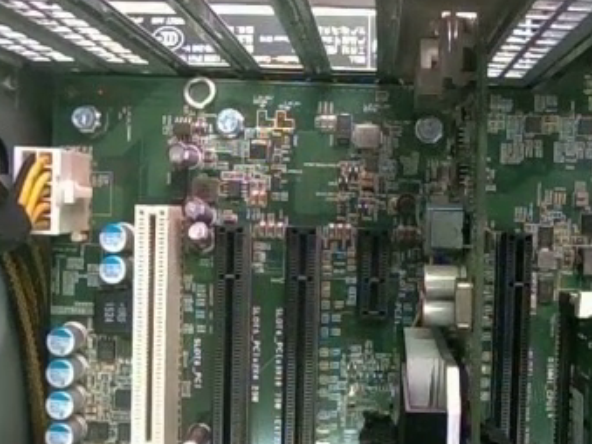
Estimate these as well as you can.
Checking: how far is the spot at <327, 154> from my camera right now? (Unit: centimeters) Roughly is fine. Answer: About 20 centimeters
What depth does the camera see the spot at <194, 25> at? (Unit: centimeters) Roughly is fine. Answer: About 16 centimeters
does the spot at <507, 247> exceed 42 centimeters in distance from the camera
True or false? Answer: False
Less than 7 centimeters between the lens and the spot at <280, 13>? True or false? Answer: False
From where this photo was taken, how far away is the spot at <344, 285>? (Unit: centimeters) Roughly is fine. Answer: About 20 centimeters
